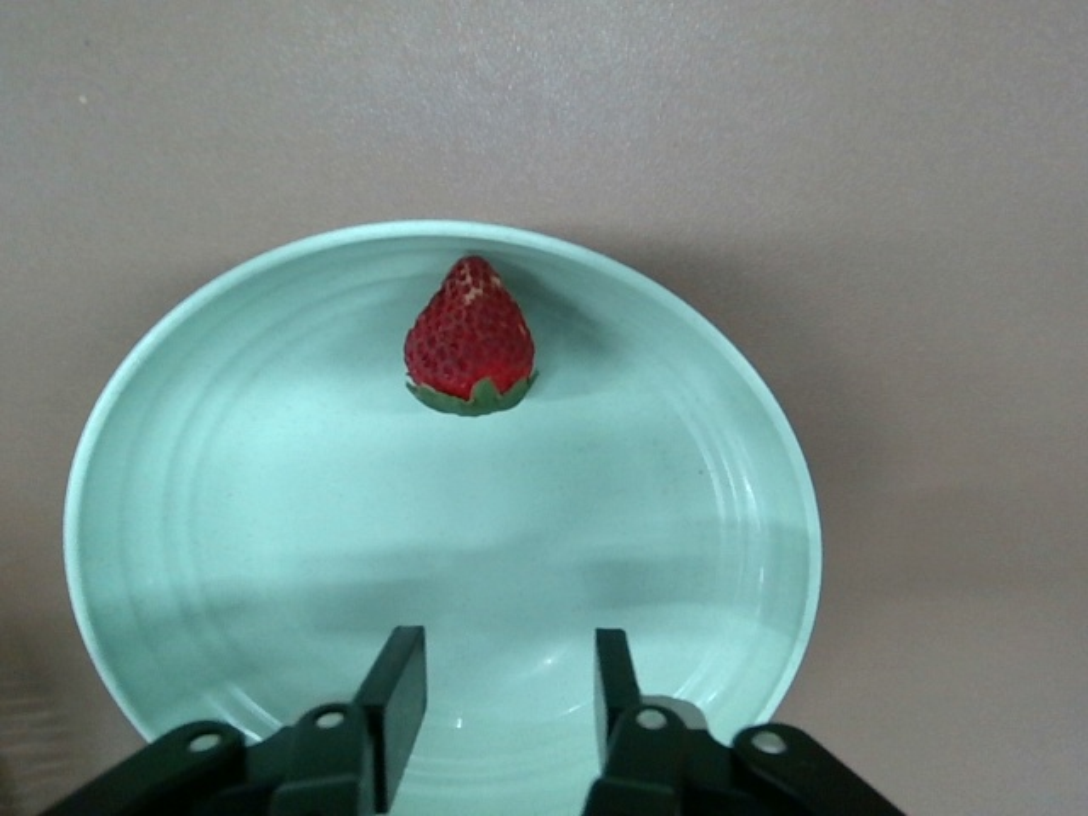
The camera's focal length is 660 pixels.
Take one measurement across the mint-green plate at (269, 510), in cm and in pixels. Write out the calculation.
Real span ≈ 18.9 cm
Opposite edges: (67, 518), (816, 518)
Span in the image = 816 - 67 = 749 px
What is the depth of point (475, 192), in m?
0.166
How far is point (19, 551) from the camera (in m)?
0.196
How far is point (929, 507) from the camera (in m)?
0.198
